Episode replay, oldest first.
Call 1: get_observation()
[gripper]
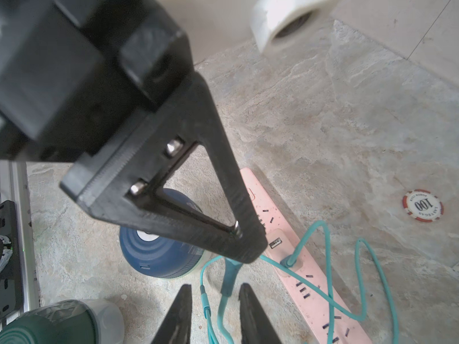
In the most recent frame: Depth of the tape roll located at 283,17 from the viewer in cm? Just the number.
9.4

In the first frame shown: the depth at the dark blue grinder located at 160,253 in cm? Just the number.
16.7

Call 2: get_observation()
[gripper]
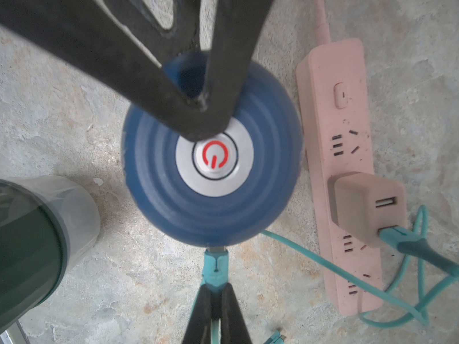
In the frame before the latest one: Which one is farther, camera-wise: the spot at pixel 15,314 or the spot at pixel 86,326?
spot at pixel 15,314

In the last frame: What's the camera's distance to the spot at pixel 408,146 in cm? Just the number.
21.8

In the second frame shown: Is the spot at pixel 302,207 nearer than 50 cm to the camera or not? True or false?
true

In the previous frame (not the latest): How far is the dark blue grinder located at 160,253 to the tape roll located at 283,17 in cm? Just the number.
17.6

